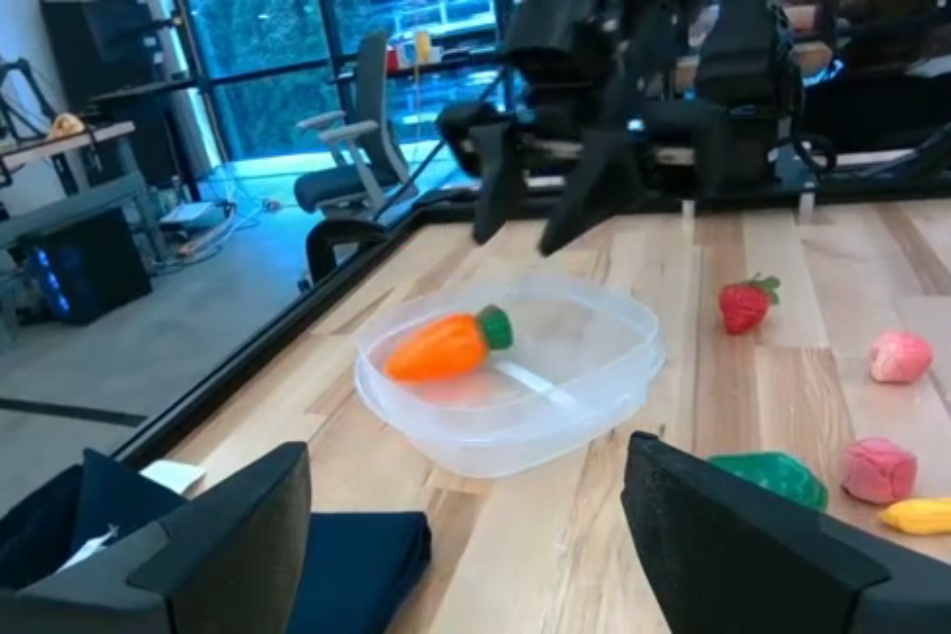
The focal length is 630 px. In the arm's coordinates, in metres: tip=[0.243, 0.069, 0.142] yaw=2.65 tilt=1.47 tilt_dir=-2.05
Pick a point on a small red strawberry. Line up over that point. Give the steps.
Small red strawberry: at (749, 298)
Where the gripper would land: below the image
Gap right in the image ≈ 0.209 m
Gap up in the image ≈ 0.311 m
Image right, in the arm's axes = (cos(yaw), sin(yaw)) = (cos(2.65), sin(2.65)) = (-0.882, 0.472)
Image up, in the arm's axes = (-sin(yaw), cos(yaw)) = (-0.472, -0.882)
Move = gap right × image right + gap up × image up = 0.209 × (-0.882, 0.472) + 0.311 × (-0.472, -0.882) = (-0.331, -0.176) m
New position = tip + move = (0.243, 0.069) + (-0.331, -0.176) = (-0.088, -0.107) m
Length of the move = √((-0.331)² + (-0.176)²) = 0.375 m
Already lined up (within 0.02 m)? 0.375 ≥ 0.02, so no
